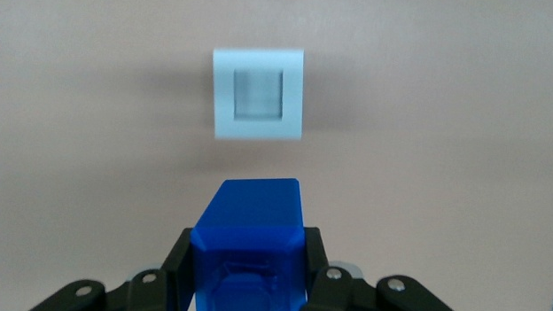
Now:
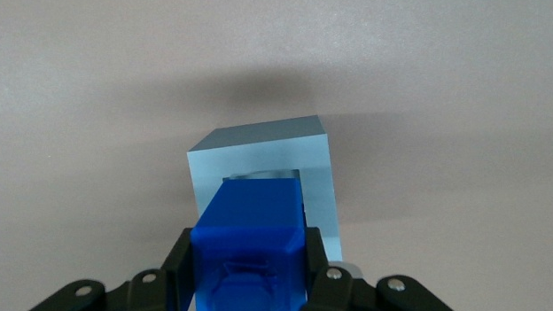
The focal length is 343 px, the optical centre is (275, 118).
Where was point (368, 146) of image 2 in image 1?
[331, 74]
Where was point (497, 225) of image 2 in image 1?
[409, 142]
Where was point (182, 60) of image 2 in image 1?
out of view
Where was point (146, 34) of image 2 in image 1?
out of view
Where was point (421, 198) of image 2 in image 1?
[361, 116]
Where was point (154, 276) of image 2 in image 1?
on the gripper
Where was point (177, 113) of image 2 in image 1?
[200, 31]
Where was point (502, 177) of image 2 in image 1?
[416, 109]
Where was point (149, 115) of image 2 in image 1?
[179, 29]
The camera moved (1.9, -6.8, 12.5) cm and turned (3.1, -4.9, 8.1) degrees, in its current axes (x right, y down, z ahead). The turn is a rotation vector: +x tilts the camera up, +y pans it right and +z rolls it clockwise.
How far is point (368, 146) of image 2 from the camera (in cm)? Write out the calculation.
In image 1: (331, 74)
Lens distortion: small
Without the rotation = (331, 74) rotated by (-3.1, 4.9, -8.1) degrees = (356, 83)
Disparity in y = 83 - 146 = -63 px
Pixels from centre = 83 - 118 = -35 px
Depth = (focal length * move down - pixels from centre * move ahead) / disparity = (343 * (-6.8) - (-35) * 12.5) / (-63) = (-2332.4 - (-437.5)) / (-63) = -1894.9 / (-63) = 30.1 cm
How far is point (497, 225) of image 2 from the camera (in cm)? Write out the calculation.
In image 1: (409, 142)
Lens distortion: small
Without the rotation = (409, 142) rotated by (-3.1, 4.9, -8.1) degrees = (448, 140)
Disparity in y = 140 - 225 = -85 px
Pixels from centre = 140 - 118 = 22 px
Depth = (focal length * move down - pixels from centre * move ahead) / disparity = (343 * (-6.8) - 22 * 12.5) / (-85) = (-2332.4 - 275) / (-85) = -2607.4 / (-85) = 30.7 cm
